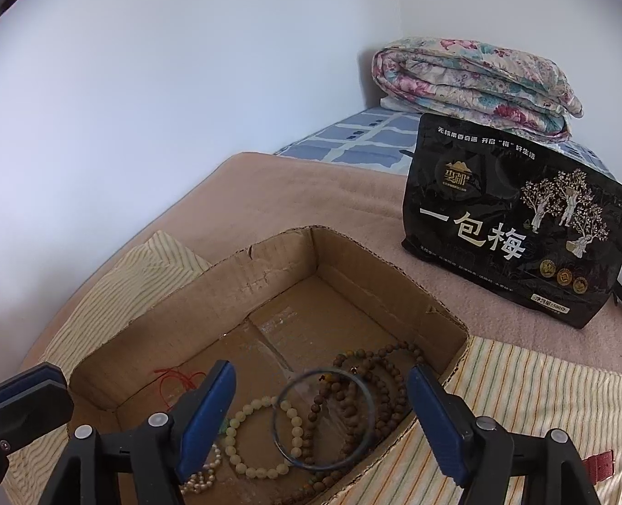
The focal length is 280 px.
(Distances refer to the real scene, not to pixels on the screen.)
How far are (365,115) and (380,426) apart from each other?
93.8cm

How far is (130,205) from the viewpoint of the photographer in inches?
15.67

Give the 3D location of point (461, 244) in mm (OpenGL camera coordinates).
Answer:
(147, 11, -248)

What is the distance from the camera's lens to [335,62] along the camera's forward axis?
72.9cm

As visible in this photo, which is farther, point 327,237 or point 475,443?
point 327,237

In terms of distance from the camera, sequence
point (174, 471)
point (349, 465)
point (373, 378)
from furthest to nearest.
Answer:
point (373, 378), point (349, 465), point (174, 471)

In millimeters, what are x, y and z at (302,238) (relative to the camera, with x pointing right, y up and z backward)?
(-7, 12, -247)

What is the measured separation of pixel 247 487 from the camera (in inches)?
5.21

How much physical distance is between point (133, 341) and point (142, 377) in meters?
0.038

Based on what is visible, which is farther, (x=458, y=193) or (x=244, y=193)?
(x=244, y=193)

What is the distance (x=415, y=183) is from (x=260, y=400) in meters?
0.236

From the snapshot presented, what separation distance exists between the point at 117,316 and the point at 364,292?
0.277 m

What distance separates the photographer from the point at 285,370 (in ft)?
0.659

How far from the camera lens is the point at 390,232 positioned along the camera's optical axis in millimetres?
327

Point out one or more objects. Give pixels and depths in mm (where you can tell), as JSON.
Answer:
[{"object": "pearl strand", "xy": [200, 475]}, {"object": "open cardboard box", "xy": [271, 264], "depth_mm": 245}, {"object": "black snack bag", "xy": [518, 228], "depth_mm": 208}, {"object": "red string", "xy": [175, 379]}, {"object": "thin blue bangle", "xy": [322, 420]}, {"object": "folded floral quilt", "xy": [472, 82], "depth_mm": 693}]

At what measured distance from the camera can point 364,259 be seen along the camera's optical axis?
0.699ft

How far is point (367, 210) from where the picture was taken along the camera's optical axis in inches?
14.61

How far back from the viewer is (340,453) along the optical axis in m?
0.145
